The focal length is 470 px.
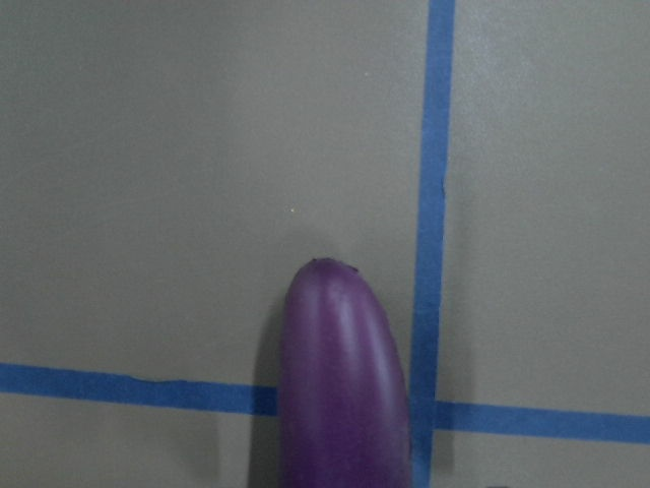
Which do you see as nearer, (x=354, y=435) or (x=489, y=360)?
(x=354, y=435)

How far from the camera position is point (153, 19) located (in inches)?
6.86

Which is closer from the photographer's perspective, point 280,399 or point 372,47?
point 280,399

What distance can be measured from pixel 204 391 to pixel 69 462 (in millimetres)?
52

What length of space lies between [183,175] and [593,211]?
15.2 cm

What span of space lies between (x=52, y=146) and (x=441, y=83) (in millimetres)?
144

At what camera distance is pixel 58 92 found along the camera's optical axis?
171mm

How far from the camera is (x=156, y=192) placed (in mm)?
170

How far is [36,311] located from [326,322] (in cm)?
10.6

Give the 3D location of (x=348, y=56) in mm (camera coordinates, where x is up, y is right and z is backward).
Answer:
(71, 9, -176)

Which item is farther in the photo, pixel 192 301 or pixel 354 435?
pixel 192 301

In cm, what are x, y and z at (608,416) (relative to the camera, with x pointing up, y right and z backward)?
(-6.2, 10.3, -17.0)

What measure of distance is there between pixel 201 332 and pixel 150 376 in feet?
0.076

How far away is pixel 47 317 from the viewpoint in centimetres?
16.6

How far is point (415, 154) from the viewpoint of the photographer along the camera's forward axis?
174 mm

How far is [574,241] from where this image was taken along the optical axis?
0.174m

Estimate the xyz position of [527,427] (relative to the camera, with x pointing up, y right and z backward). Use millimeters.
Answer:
(-65, 73, -169)

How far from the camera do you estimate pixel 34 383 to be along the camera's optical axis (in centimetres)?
16.5

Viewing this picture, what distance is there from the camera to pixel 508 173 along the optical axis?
0.175 meters

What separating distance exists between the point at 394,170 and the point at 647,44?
0.111 m

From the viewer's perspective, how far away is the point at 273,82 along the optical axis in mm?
174
